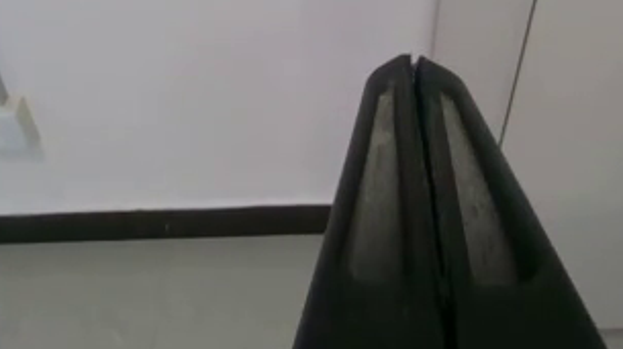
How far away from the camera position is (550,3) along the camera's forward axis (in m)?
0.417

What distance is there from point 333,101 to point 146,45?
9.21 inches

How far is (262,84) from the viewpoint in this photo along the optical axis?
812 millimetres

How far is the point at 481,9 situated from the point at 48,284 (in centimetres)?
73.5

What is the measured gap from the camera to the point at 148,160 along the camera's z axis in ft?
2.974

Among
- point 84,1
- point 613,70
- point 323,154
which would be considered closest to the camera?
point 613,70

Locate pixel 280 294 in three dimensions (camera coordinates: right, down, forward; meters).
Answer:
(-0.042, 0.167, 0.967)

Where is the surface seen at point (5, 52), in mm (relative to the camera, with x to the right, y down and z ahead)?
(-345, -140, 766)

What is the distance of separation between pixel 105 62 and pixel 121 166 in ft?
0.587

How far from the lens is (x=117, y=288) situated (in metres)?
0.978

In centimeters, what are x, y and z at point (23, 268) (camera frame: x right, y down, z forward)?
(-40.8, 13.1, 99.7)

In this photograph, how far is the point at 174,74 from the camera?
2.617 feet

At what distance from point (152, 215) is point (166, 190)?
0.160 ft

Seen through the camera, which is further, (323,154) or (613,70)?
(323,154)

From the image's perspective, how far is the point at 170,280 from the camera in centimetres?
98.2

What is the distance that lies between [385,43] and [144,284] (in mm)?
493

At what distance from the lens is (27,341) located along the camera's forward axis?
3.087 feet

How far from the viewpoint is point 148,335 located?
941 mm

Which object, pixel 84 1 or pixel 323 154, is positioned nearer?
pixel 84 1

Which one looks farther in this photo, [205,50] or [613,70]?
[205,50]

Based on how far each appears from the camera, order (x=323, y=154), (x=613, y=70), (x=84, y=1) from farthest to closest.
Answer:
(x=323, y=154) > (x=84, y=1) > (x=613, y=70)

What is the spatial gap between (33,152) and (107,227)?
162mm

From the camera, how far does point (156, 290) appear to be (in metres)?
0.975
